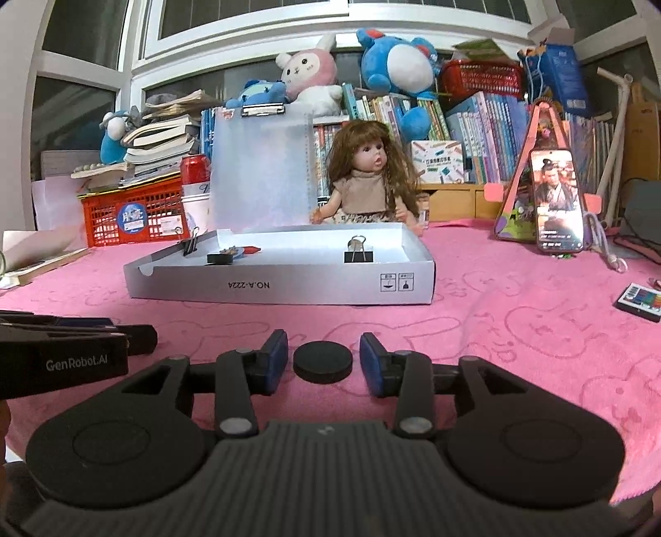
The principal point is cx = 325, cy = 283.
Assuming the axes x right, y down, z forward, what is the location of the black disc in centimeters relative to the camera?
(-0.2, 5.2, 15.4)
